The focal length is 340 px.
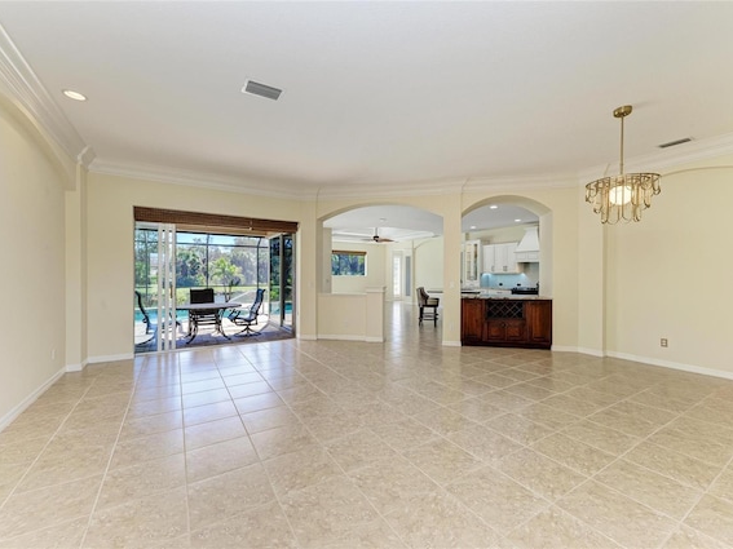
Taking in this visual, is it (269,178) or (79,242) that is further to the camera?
(269,178)

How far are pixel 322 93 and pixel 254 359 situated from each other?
12.9 feet

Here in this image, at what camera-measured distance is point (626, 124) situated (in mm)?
3756

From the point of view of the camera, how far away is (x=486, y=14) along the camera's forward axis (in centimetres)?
214

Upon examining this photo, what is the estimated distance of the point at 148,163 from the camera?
511cm

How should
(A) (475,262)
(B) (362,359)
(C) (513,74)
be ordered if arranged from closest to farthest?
(C) (513,74)
(B) (362,359)
(A) (475,262)

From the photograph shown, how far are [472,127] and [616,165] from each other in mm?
2914

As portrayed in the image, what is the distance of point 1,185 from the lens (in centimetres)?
292

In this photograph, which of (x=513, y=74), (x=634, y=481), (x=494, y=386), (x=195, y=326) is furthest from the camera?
(x=195, y=326)

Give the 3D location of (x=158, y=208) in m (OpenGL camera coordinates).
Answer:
(-3.34, 1.06, -5.44)

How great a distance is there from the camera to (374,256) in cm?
1547

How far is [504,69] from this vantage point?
2724mm

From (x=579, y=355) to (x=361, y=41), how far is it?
550 cm

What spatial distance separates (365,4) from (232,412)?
137 inches

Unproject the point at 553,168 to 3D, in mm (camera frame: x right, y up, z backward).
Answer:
(2954, 1670, -5310)

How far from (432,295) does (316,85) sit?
10466 millimetres

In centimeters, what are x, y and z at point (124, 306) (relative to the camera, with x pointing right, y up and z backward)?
(-369, -49, -518)

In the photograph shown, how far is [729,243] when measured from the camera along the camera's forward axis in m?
4.29

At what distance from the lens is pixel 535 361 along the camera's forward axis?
5176 millimetres

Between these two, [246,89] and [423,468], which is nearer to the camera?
[423,468]

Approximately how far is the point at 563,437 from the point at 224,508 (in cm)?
257

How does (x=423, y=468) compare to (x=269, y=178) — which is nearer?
(x=423, y=468)

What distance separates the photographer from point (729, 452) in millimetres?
2529
